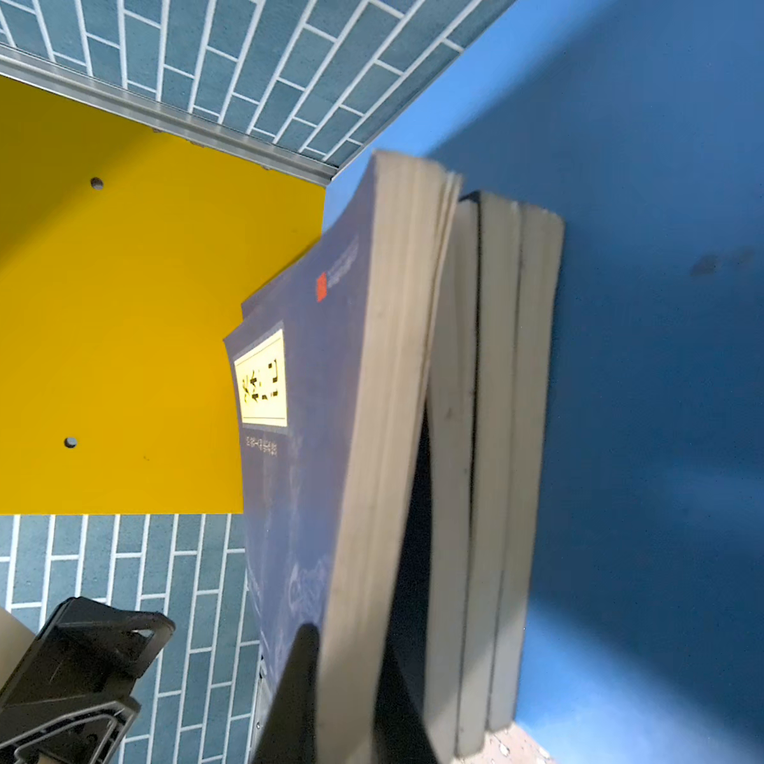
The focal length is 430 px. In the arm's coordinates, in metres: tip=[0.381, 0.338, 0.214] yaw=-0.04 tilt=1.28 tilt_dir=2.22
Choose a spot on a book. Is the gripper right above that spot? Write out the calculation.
Book: pixel (367, 375)
Where the gripper would land: (493, 633)
Offset right in the picture ≈ 0.042 m (as if seen from straight overhead; perspective puts the point's pixel left of the landing spot)
Offset up in the picture ≈ 0.041 m
Picture right, in the arm's axes = (cos(yaw), sin(yaw)) = (cos(-0.04), sin(-0.04)) = (0.999, -0.040)
Picture up, in the arm's axes = (-sin(yaw), cos(yaw)) = (0.040, 0.999)
Move = offset right × picture right + offset up × picture up = 0.042 × (0.999, -0.040) + 0.041 × (0.040, 0.999) = (0.044, 0.039) m
New position = tip + move = (0.381, 0.338) + (0.044, 0.039) = (0.425, 0.377) m
Distance to move = √(0.044² + 0.039²) = 0.059 m
Lined up (within 0.02 m)? 0.059 ≥ 0.02, so no
